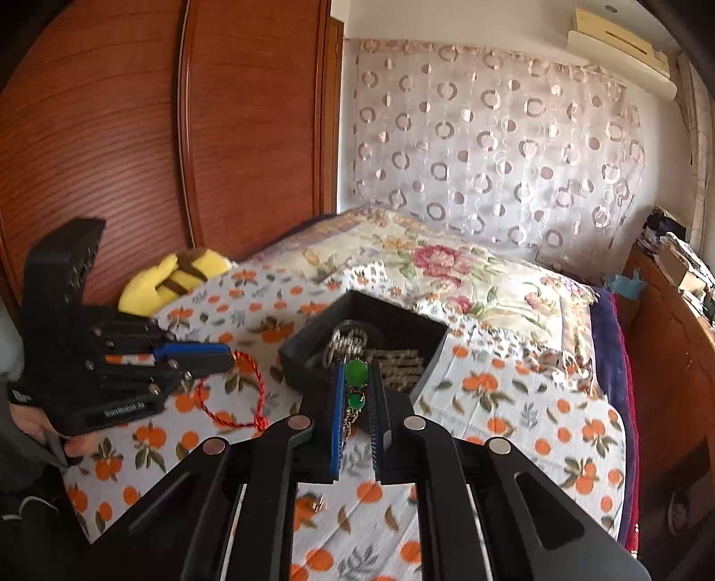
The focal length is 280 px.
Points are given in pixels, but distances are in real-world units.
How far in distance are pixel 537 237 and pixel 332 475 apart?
7.023 feet

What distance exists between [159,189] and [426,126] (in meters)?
1.798

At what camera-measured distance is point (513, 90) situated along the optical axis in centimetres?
120.3

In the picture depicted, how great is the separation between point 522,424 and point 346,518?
20.2 centimetres

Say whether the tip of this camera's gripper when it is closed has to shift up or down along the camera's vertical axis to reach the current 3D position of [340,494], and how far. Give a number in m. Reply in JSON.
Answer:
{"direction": "down", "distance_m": 0.123}

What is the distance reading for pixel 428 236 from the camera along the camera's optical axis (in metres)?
1.320

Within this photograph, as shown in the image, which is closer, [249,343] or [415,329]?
[415,329]

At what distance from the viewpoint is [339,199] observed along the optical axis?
7.870 feet

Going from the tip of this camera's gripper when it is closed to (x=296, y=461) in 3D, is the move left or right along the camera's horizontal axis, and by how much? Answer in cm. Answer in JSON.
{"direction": "left", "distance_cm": 1.7}

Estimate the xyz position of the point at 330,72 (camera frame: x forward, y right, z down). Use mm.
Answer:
(1598, -197, -1802)

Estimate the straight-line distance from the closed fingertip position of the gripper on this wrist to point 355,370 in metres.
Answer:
0.010

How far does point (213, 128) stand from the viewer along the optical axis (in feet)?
2.366

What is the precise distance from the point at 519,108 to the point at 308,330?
6.602ft

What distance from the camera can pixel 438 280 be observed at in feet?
3.276

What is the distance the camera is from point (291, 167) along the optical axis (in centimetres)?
113.6

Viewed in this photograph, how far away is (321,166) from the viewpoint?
50.70 inches

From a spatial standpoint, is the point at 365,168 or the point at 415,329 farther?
the point at 365,168

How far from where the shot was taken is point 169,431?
0.702ft

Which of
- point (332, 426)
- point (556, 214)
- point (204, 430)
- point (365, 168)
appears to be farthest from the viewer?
point (365, 168)

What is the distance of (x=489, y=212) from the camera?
70.07 inches

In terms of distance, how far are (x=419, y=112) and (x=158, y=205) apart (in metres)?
1.827

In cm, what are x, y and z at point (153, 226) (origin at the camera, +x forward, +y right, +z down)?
(71.0, -67.7, -25.0)

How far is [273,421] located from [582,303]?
4.156 ft

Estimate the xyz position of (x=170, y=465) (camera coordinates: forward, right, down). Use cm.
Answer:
(18.4, -17.9, 15.7)

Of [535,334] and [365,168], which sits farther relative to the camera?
[365,168]

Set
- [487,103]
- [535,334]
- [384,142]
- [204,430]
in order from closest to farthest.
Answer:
[204,430]
[535,334]
[487,103]
[384,142]

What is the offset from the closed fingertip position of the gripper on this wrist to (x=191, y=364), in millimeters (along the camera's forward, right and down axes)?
(33, -115, 7)
